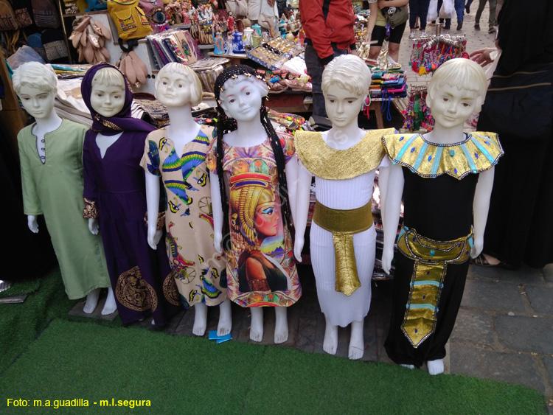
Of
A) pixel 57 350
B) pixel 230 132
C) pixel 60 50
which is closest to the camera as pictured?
pixel 230 132

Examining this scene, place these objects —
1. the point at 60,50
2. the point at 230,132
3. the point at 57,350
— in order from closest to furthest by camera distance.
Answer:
the point at 230,132
the point at 57,350
the point at 60,50

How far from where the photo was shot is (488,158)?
186 centimetres

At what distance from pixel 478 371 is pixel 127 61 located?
4.30 m

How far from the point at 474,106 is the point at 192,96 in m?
1.39

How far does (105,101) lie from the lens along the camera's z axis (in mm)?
2424

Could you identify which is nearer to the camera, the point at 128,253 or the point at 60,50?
the point at 128,253

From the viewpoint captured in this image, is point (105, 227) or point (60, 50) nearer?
point (105, 227)

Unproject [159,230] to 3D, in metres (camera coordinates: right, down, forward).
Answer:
(-0.74, 0.14, 2.67)

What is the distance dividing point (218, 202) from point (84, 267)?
4.21 ft

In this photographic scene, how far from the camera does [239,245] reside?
8.02ft

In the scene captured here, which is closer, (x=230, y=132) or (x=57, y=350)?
(x=230, y=132)

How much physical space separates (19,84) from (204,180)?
49.2 inches

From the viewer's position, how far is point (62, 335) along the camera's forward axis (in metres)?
2.92

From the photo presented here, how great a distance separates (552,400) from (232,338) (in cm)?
181

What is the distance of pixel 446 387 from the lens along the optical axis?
2.29m

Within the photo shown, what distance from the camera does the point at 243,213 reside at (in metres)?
2.34

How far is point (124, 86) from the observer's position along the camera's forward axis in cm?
249

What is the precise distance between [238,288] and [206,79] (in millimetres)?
2718

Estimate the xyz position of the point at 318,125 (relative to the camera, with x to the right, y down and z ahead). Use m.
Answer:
(0.32, -0.63, 3.27)

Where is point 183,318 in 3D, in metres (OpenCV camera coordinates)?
(-0.66, 0.79, 3.01)

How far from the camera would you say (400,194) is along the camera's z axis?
6.69 feet

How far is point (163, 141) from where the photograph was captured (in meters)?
2.40
